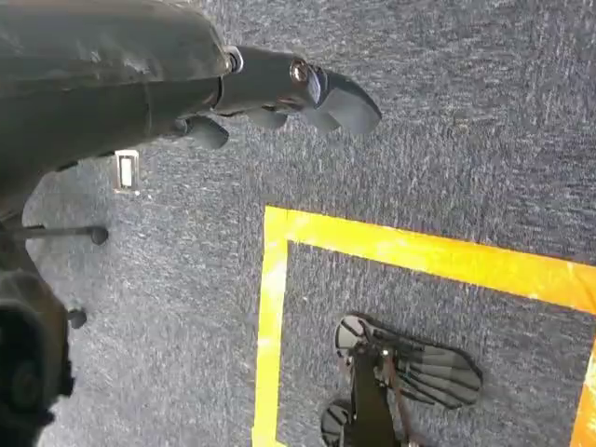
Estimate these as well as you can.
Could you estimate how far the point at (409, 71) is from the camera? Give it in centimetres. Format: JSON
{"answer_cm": 56.9}
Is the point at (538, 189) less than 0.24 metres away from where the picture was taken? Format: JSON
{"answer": false}
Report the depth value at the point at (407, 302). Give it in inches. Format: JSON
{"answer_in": 24.3}
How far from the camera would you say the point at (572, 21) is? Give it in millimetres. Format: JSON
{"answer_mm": 468}
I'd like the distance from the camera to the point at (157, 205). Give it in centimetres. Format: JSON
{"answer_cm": 91.7}
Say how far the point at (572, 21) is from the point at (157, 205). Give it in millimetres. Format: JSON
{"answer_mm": 804}
